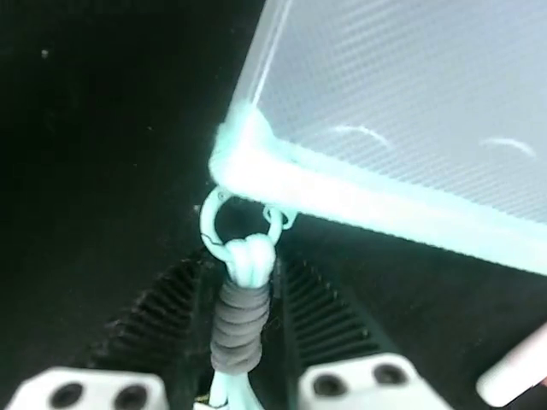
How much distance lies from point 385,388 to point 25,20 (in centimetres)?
11.6

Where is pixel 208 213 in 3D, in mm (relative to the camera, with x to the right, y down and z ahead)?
(-17, 4, 111)

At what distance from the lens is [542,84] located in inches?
4.06

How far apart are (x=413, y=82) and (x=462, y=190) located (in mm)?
37

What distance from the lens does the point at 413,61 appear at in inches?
3.98

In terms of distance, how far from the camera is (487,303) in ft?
0.430

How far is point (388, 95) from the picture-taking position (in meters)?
0.104

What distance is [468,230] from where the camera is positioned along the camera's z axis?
0.119 m

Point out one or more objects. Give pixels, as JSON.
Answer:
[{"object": "knotted mint zip-pull cord", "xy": [241, 319]}]

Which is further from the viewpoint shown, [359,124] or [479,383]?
[479,383]

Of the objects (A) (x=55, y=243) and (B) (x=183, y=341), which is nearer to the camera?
(B) (x=183, y=341)

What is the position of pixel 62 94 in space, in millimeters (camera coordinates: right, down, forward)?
(-54, -28, 102)

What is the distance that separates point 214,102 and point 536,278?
11.6 cm

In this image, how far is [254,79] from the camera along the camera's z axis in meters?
0.101

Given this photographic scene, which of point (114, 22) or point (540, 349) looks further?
point (540, 349)

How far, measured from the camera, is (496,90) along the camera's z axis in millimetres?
104

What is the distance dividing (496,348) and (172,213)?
0.122 m

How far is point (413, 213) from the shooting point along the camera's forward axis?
116 mm
